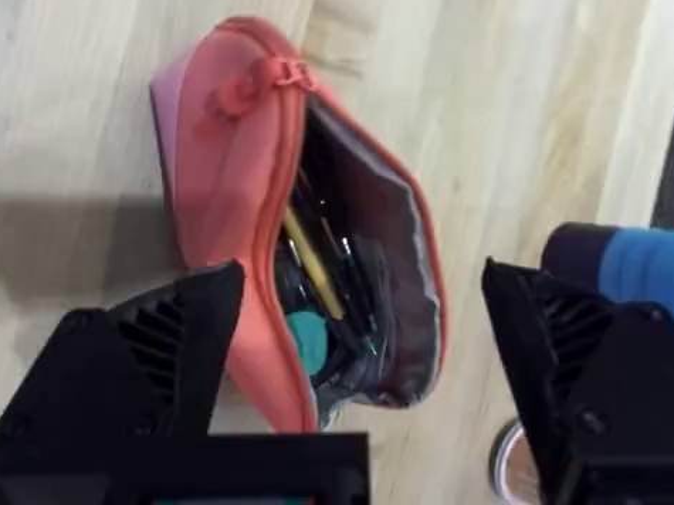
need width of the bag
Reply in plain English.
About 12.1cm, judging by the image.

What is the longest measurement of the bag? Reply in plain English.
It comes to about 22.7cm.

